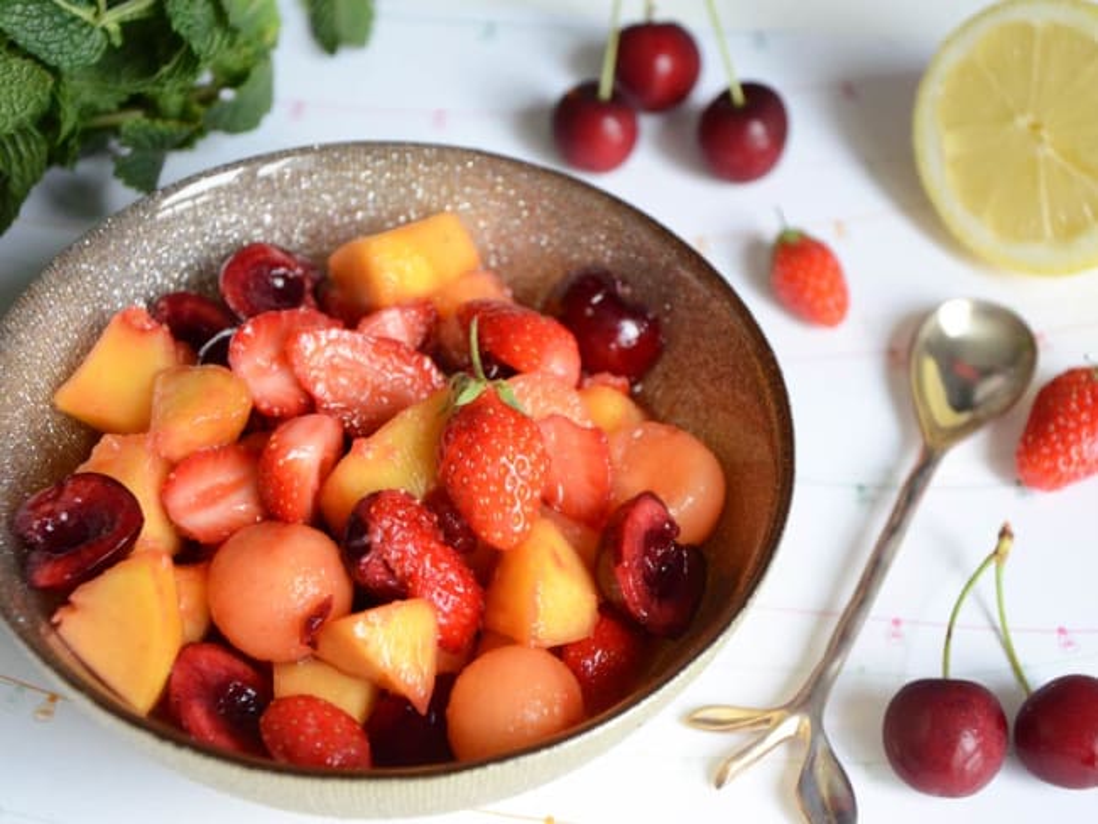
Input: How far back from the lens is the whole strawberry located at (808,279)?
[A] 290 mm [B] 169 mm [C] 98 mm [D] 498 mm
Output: D
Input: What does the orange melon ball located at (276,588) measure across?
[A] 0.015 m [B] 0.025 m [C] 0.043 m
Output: B
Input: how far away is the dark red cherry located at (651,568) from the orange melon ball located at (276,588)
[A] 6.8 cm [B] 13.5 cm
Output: A
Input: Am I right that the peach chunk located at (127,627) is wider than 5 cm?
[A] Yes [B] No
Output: B
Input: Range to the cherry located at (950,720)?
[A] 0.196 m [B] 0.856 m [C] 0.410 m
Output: C
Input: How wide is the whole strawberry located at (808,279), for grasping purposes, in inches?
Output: 0.6 in
